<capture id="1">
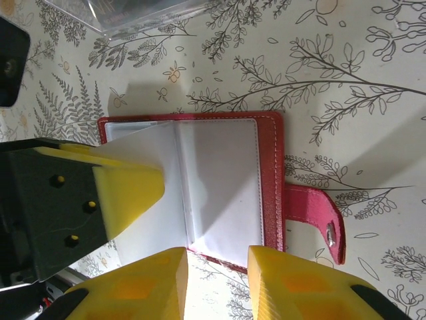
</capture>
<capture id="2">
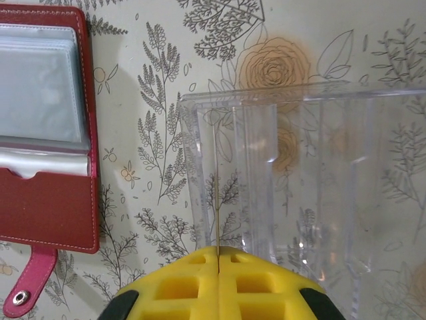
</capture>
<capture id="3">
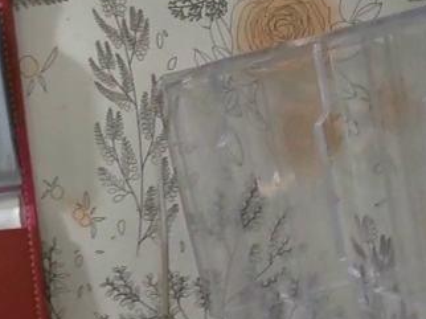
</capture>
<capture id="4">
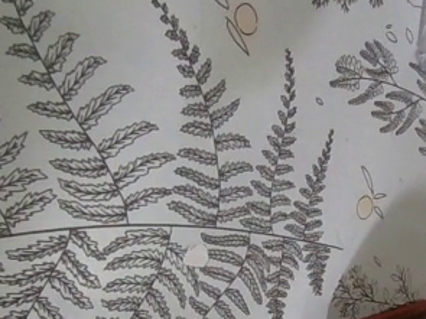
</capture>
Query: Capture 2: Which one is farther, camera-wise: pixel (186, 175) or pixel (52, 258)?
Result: pixel (52, 258)
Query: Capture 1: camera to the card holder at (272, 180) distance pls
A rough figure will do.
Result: 14 cm
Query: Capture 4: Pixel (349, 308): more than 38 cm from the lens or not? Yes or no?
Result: no
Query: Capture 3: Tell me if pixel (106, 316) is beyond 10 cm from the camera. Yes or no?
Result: yes
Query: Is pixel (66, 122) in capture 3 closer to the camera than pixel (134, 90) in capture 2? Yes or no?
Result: no
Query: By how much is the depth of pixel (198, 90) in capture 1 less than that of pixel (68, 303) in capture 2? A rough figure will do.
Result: 5 cm
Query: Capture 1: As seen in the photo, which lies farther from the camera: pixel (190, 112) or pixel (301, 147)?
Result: pixel (190, 112)
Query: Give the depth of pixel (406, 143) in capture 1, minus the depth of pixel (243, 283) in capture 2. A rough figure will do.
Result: 4 cm
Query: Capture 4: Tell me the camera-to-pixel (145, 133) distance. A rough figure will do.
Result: 12 cm
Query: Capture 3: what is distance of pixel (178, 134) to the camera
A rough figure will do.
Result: 22 cm
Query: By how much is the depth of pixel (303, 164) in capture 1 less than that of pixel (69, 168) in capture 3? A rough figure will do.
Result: 7 cm
